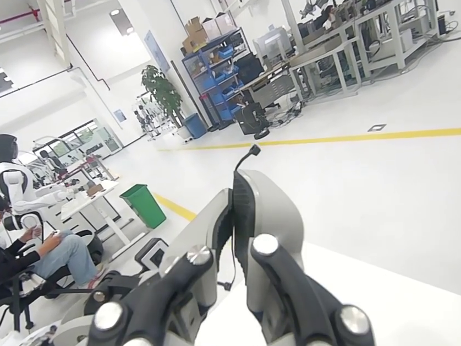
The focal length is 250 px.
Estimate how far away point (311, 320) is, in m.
0.07
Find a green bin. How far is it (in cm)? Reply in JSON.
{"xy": [137, 198], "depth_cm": 249.8}
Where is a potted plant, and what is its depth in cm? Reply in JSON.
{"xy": [162, 90], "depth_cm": 545.2}
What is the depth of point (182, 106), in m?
5.75
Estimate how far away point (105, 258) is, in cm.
253.3
